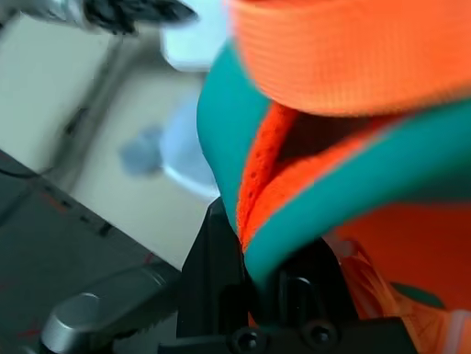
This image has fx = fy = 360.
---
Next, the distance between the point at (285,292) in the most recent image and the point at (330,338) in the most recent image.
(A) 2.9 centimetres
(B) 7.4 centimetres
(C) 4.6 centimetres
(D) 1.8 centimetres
D
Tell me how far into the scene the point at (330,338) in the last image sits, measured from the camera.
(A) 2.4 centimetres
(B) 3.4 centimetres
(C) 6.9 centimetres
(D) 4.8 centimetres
C
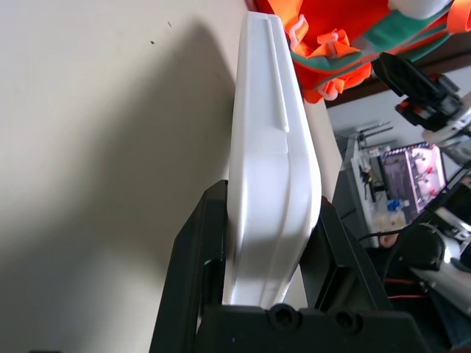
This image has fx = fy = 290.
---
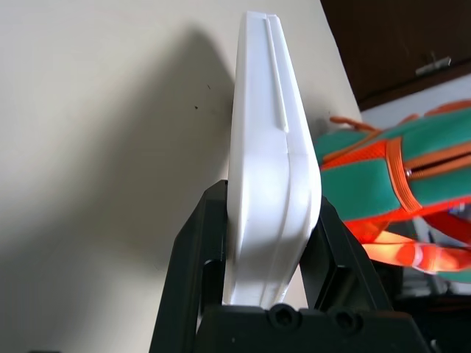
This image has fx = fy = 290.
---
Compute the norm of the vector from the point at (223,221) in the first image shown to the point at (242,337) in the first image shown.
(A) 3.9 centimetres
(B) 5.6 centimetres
A
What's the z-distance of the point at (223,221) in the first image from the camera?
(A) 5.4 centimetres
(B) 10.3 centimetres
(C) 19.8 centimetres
B
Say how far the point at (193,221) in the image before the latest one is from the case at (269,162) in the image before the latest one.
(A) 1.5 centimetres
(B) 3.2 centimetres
B
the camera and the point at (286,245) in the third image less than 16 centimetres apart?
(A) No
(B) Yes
B
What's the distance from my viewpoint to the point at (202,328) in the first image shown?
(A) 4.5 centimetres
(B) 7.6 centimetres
B
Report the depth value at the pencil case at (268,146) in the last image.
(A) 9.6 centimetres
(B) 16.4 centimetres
A
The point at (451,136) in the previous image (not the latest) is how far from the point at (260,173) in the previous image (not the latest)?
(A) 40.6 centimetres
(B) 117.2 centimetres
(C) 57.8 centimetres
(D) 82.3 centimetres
A
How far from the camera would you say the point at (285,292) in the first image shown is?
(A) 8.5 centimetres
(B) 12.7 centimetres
A
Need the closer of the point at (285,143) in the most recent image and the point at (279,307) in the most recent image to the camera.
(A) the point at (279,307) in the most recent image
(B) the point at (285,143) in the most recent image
A
